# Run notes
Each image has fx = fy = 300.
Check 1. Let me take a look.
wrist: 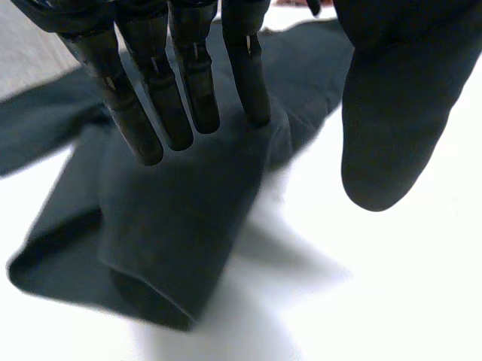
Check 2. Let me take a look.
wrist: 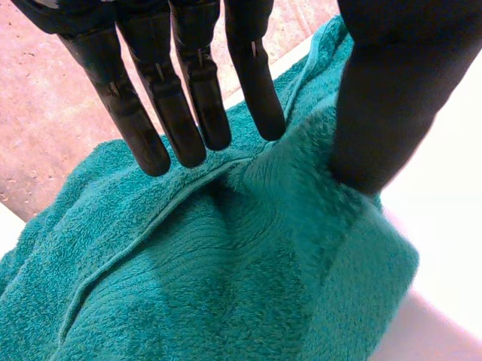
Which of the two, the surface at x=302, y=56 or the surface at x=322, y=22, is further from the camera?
the surface at x=322, y=22
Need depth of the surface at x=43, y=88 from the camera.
approximately 0.407 m
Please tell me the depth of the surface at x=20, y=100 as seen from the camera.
approximately 0.400 m
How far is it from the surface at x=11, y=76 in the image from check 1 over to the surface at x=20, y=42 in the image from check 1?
approximately 0.069 m
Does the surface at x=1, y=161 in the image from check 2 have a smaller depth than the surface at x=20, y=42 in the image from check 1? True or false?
true
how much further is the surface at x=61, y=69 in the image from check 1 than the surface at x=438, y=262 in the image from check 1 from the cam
approximately 0.446 m
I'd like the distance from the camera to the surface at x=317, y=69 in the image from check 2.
approximately 0.214 m
